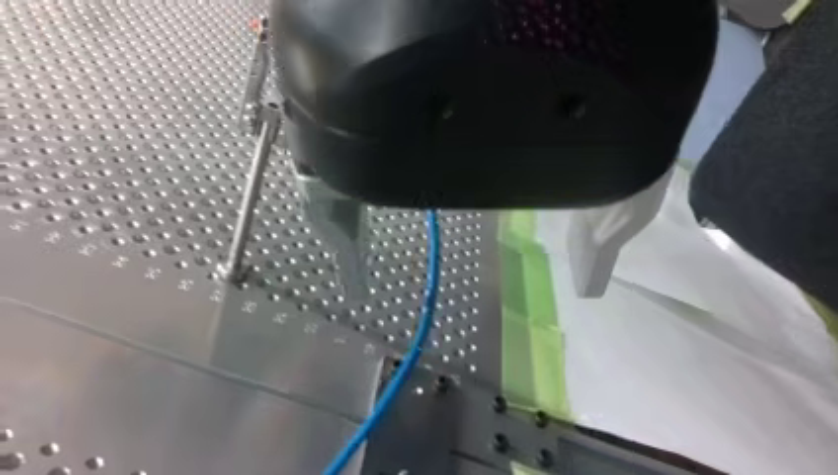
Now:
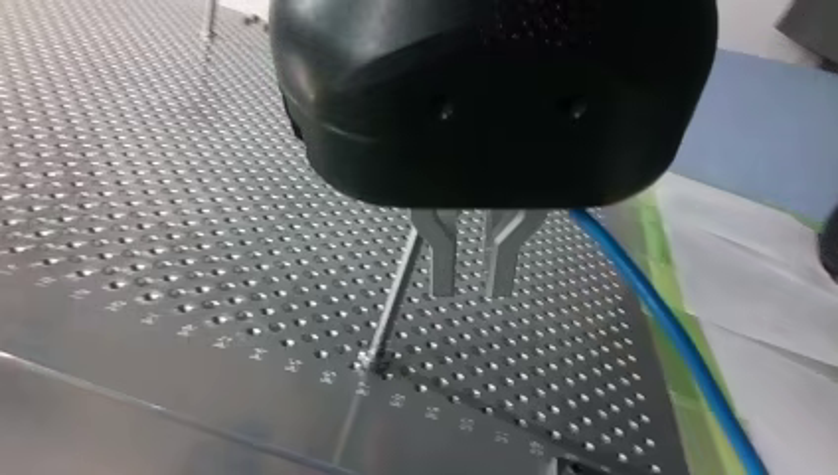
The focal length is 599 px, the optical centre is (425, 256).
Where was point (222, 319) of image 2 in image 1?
[88, 229]
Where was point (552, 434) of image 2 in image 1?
[387, 338]
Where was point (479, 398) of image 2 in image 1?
[326, 307]
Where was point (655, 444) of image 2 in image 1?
[477, 349]
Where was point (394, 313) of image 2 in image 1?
[246, 230]
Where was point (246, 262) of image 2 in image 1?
[117, 178]
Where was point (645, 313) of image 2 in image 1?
[498, 240]
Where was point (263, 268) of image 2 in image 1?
[134, 184]
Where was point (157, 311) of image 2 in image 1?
[25, 220]
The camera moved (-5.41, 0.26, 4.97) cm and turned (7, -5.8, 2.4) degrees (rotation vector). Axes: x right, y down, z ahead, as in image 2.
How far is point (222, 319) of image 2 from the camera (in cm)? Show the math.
In image 1: (88, 229)
Lens distortion: small
With the camera's turn undone = (88, 229) rotated by (-7, 5.8, -2.4) degrees = (164, 314)
Parallax in x = 164 - 222 = -58 px
Pixels from centre = 164 - 425 = -261 px
Depth = (focal length · move right - pixels from centre · move ahead) / parallax = (599 · (-5.41) - (-261) · 4.97) / (-58) = (-3240.59 - (-1297.17)) / (-58) = -1943.42 / (-58) = 33.5 cm
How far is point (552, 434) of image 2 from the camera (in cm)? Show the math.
In image 1: (387, 338)
Lens distortion: small
With the camera's turn undone = (387, 338) rotated by (-7, 5.8, -2.4) degrees = (453, 414)
Parallax in x = 453 - 552 = -99 px
Pixels from centre = 453 - 425 = 28 px
Depth = (focal length · move right - pixels from centre · move ahead) / parallax = (599 · (-5.41) - 28 · 4.97) / (-99) = (-3240.59 - 139.16) / (-99) = -3379.75 / (-99) = 34.1 cm
